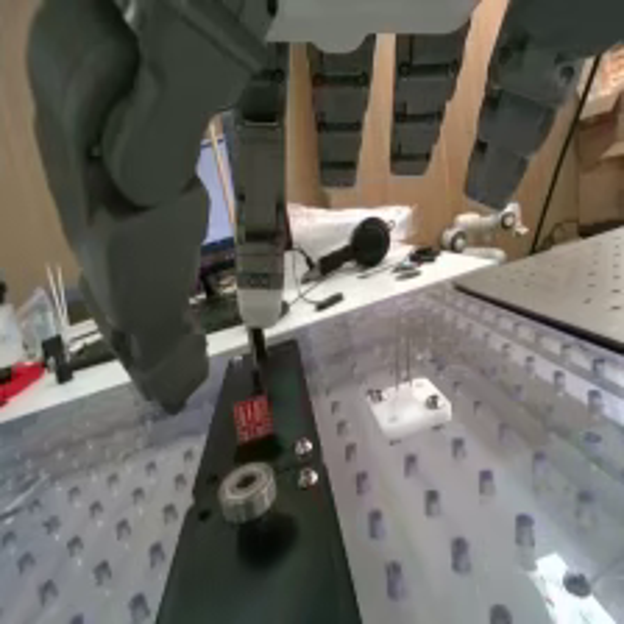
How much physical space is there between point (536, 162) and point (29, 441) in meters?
3.206

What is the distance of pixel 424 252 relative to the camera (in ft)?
3.083

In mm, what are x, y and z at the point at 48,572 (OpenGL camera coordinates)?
(-127, -94, -180)

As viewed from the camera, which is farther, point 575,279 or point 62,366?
point 62,366

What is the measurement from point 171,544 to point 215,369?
0.682ft

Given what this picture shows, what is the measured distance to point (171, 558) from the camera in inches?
6.64

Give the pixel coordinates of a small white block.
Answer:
(408,410)

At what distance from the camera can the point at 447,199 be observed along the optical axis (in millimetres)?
2602

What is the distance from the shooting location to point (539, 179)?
2800 millimetres

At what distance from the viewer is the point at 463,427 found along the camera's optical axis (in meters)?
0.196

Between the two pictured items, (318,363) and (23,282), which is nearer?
(318,363)

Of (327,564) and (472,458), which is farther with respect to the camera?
(472,458)

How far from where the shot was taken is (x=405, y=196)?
8.370ft

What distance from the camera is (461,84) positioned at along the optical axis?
260.3 centimetres

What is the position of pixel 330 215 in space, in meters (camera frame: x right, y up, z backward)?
(0.041, 0.207, -1.105)

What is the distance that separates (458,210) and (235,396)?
106.72 inches

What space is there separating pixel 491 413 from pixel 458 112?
2.796m

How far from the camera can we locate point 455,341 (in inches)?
11.51
